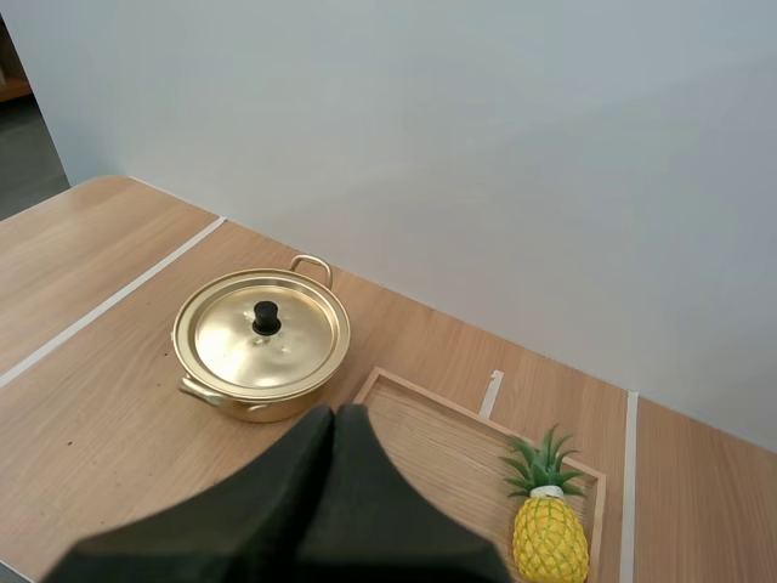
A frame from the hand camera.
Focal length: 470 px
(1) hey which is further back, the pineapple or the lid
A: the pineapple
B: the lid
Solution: B: the lid
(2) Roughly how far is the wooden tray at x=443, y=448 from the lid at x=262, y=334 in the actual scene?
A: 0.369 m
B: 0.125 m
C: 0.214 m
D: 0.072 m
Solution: C: 0.214 m
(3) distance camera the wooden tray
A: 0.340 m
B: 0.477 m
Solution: B: 0.477 m
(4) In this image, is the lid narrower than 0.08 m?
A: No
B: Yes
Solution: A: No
